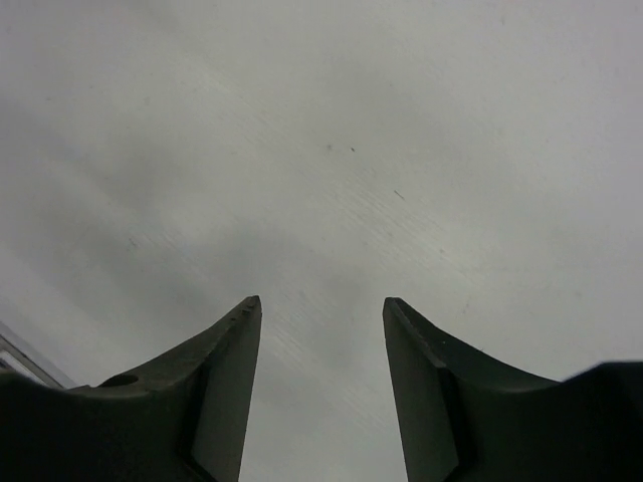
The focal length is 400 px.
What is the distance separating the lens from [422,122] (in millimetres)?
291

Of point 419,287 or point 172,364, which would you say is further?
point 419,287

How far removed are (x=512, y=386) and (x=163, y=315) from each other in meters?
0.286

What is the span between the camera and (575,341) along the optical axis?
29.0cm

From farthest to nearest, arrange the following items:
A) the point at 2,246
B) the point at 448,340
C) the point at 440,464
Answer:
the point at 2,246
the point at 448,340
the point at 440,464

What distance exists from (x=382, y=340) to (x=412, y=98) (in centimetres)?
18.1

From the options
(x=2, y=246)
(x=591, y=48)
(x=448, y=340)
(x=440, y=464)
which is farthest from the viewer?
(x=2, y=246)

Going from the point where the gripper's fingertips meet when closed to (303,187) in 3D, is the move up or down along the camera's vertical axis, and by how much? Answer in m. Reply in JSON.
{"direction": "up", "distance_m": 0.066}

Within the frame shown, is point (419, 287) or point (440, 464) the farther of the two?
point (419, 287)

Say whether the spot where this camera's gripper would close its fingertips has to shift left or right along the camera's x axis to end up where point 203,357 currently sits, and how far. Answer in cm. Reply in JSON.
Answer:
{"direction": "left", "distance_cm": 2.6}

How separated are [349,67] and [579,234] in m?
0.210

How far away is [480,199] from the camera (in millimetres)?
290

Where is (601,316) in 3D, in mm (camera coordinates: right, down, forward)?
(203, 54, 289)

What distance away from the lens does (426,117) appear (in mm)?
291

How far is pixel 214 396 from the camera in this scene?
3.41 inches

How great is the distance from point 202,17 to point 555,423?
1.111 ft

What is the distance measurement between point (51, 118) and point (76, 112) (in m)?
0.021

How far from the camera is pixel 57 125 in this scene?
304 millimetres

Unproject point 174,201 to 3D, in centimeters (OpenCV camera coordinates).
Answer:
(-11.6, -3.2, 30.1)

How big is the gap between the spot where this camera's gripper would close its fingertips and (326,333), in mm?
156

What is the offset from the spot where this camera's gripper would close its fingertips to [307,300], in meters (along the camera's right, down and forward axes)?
(-0.012, 0.020, 0.149)

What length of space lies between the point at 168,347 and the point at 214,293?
56 mm

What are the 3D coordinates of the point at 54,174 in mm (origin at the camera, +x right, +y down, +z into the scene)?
(-212, -54, 305)

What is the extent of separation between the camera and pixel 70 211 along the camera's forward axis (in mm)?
305

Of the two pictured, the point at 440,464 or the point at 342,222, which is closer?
the point at 440,464

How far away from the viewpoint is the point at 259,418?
0.991 ft

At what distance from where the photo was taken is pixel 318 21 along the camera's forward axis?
293 millimetres
